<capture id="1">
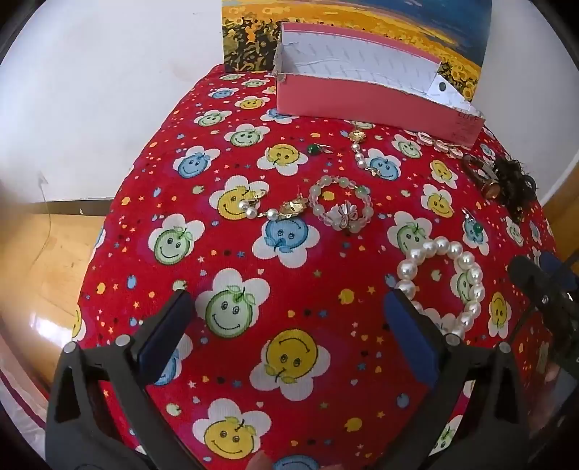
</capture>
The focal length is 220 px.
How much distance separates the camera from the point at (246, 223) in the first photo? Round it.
14 centimetres
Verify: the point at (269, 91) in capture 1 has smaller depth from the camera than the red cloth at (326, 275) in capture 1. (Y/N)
N
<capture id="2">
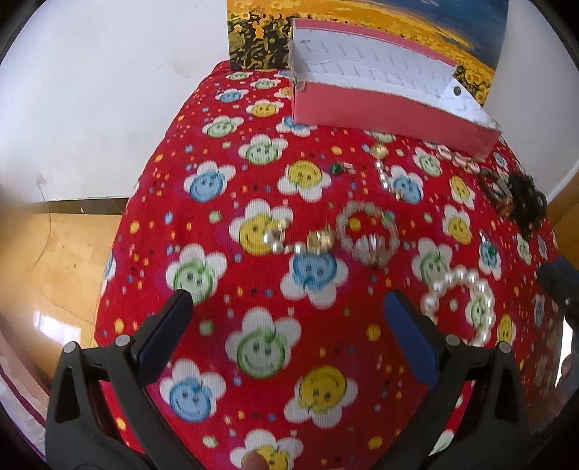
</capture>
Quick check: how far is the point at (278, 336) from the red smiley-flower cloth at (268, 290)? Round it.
3 centimetres
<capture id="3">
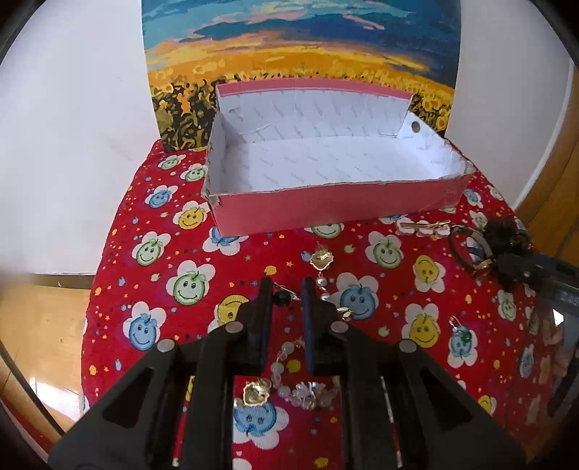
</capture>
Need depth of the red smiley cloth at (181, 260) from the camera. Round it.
17 centimetres
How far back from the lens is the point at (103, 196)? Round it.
37 centimetres
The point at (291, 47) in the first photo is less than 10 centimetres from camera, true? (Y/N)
N
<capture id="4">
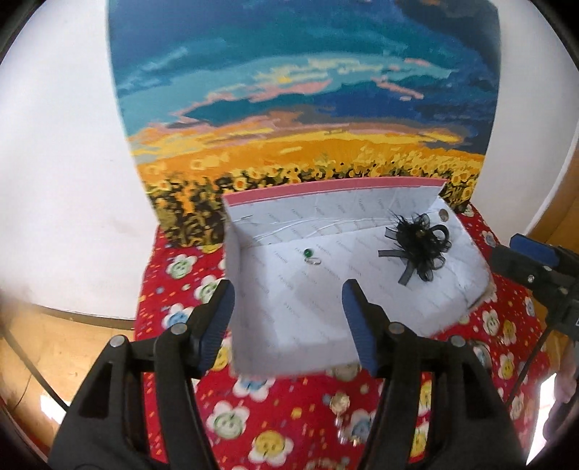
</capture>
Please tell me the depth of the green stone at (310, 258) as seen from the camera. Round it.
26 centimetres
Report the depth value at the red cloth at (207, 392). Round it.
16 centimetres
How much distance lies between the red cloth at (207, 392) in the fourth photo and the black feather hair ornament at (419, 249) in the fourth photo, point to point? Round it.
27 centimetres
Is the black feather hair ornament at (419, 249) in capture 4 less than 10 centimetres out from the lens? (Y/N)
N
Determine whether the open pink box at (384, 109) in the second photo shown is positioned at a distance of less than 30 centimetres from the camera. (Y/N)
Y
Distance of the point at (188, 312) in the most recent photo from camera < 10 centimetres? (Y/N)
N
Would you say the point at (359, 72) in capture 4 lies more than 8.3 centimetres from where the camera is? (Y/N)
Y
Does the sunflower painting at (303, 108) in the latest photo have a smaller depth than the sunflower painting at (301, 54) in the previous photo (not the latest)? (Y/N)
Y
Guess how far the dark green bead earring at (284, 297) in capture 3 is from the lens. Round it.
12 centimetres
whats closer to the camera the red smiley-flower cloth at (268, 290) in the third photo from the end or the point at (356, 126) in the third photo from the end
The red smiley-flower cloth at (268, 290) in the third photo from the end
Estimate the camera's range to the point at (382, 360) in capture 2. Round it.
10 centimetres
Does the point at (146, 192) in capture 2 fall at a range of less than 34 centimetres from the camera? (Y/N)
Y
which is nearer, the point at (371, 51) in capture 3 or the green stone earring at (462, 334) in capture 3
The green stone earring at (462, 334) in capture 3
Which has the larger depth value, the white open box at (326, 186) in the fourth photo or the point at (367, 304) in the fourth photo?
The white open box at (326, 186) in the fourth photo
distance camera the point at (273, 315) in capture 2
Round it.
12 centimetres
